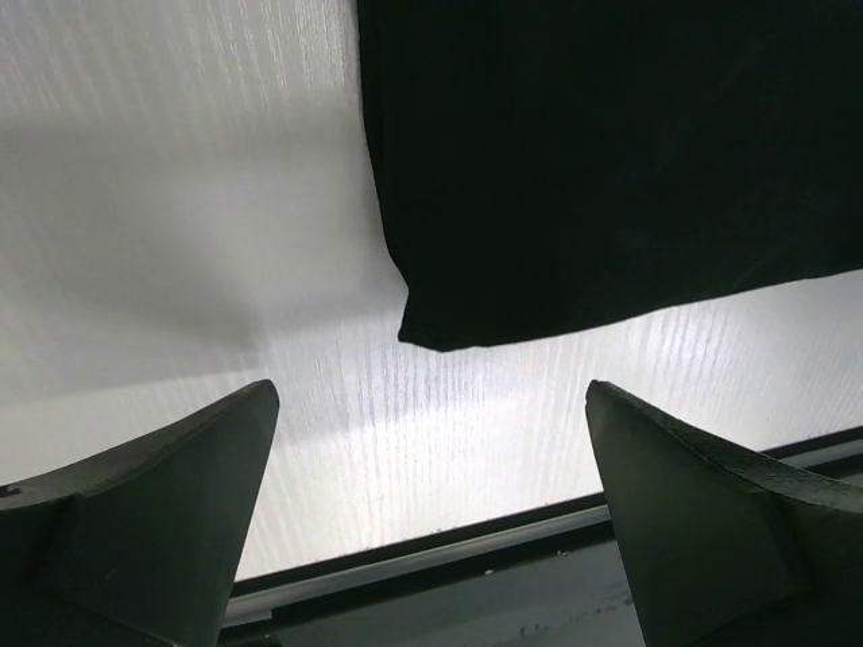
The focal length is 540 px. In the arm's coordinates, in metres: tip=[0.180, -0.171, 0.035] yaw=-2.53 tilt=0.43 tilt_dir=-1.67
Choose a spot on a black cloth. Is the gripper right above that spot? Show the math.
Black cloth: pixel (591, 162)
Going straight down, the gripper lands at: (399, 346)
Gap right in the picture ≈ 0.053 m
Gap up in the picture ≈ 0.057 m
Picture right, in the arm's axes = (cos(yaw), sin(yaw)) = (cos(-2.53), sin(-2.53)) = (-0.819, -0.574)
Picture up, in the arm's axes = (-sin(yaw), cos(yaw)) = (0.574, -0.819)
Move = gap right · picture right + gap up · picture up = 0.053 · (-0.819, -0.574) + 0.057 · (0.574, -0.819) = (-0.011, -0.077) m
New position = tip + move = (0.180, -0.171) + (-0.011, -0.077) = (0.169, -0.248) m
Length of the move = √((-0.011)² + (-0.077)²) = 0.078 m
Lined up (within 0.02 m)? 0.078 ≥ 0.02, so no
